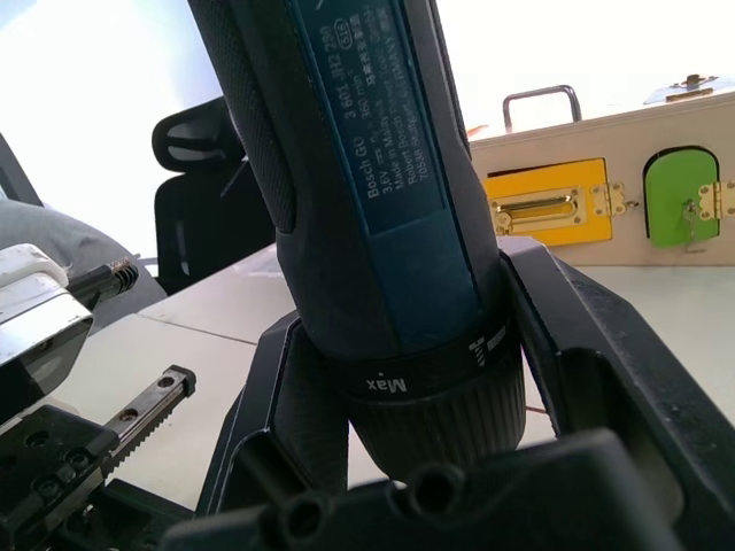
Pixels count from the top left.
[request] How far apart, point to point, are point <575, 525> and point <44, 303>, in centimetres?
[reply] 11.5 cm
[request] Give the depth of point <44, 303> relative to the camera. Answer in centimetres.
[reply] 10.4 cm
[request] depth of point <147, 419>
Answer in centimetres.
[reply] 15.1 cm
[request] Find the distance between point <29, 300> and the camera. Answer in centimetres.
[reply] 10.2 cm
